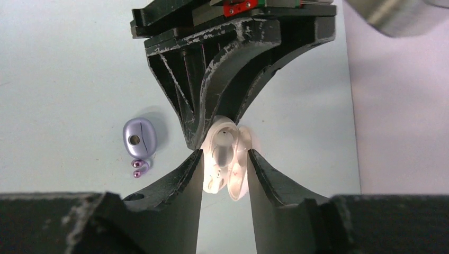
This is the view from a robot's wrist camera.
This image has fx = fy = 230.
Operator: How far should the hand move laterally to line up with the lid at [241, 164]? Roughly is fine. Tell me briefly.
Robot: 1 cm right to line up with the lid at [241, 164].
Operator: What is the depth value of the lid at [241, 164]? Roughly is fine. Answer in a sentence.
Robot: The lid at [241, 164] sits about 17 cm away.
